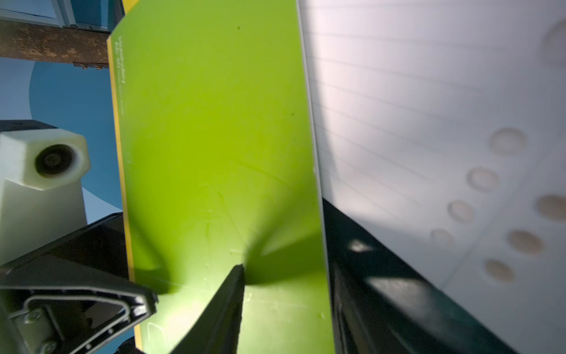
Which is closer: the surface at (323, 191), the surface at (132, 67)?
the surface at (323, 191)
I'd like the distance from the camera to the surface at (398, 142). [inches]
~2.5 inches
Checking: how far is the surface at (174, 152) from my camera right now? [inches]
~4.7 inches
